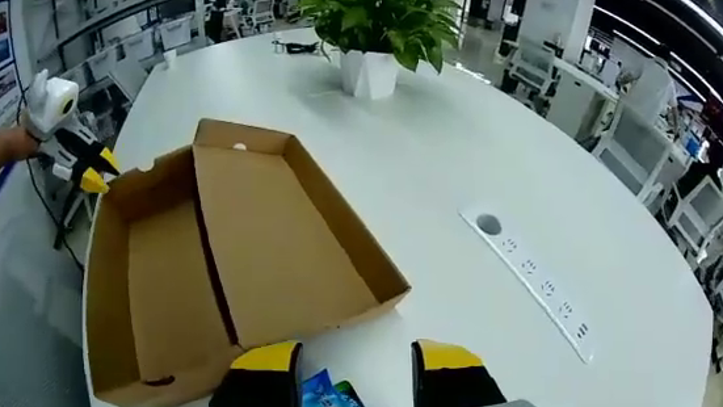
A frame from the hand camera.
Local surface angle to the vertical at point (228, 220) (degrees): 58
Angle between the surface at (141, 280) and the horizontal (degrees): 1
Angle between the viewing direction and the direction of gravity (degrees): 45
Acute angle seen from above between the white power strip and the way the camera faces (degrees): 34
